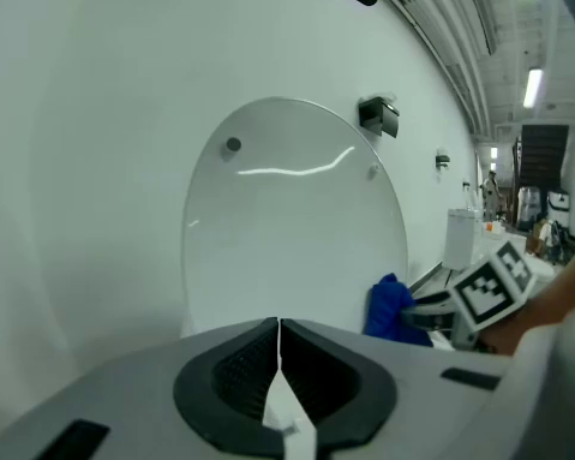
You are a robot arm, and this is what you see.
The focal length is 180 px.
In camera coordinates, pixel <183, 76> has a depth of 32.9 cm.
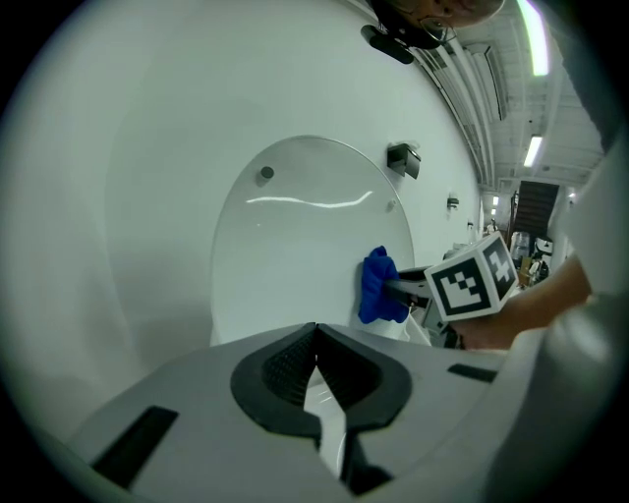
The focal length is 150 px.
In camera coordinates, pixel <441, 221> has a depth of 114.4 cm.
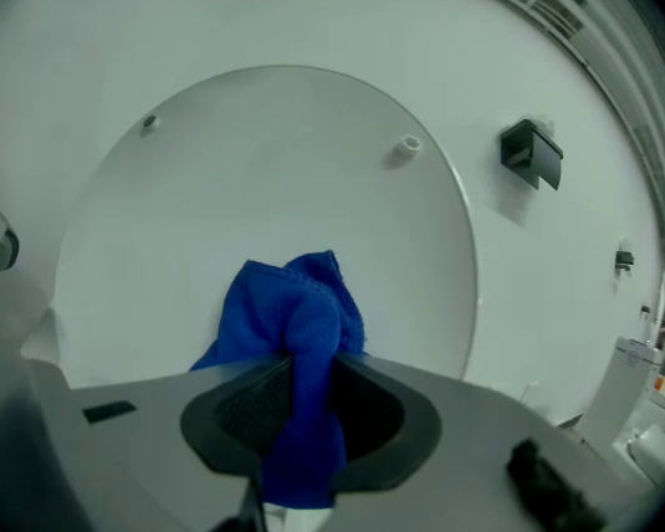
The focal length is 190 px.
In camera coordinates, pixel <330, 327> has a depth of 10.5 cm.
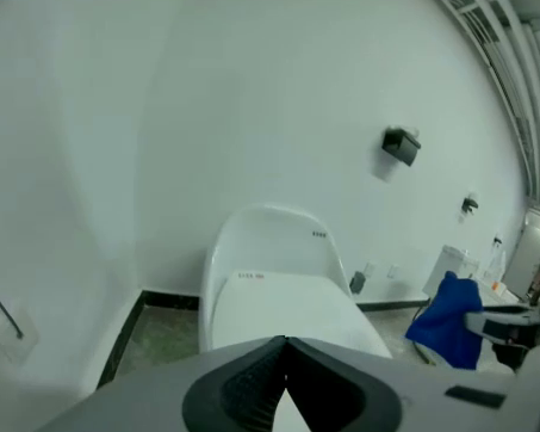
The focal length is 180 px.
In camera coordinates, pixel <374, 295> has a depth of 109.5 cm.
